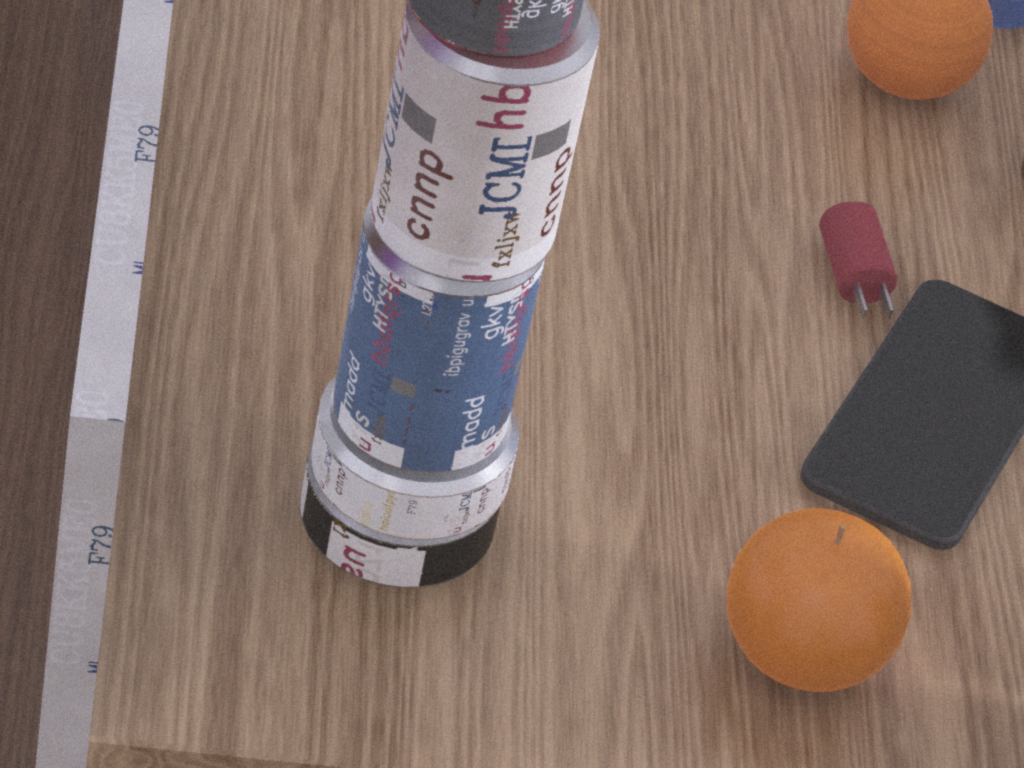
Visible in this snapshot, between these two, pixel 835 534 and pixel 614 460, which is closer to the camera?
pixel 835 534

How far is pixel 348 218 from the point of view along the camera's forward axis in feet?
5.517

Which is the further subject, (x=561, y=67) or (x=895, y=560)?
(x=895, y=560)

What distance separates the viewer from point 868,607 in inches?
58.00

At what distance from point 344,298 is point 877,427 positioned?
0.251 meters

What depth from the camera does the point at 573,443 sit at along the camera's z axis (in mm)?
1600

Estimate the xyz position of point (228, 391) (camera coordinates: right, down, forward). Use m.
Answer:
(-0.126, 0.003, 1.590)

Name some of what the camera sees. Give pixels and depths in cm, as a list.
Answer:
- can [429,360]: 142.4 cm

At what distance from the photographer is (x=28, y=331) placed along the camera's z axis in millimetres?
2658

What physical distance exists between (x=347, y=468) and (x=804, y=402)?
262mm

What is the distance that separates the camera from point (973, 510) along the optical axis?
1599 millimetres

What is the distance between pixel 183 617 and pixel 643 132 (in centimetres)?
40.0

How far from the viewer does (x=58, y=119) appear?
2.828m

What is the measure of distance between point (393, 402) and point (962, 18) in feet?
1.504

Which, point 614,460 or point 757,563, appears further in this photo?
point 614,460

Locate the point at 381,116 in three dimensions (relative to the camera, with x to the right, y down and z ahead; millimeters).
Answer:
(-63, -130, 1736)

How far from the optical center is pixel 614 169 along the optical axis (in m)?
1.736

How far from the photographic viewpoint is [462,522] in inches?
58.73
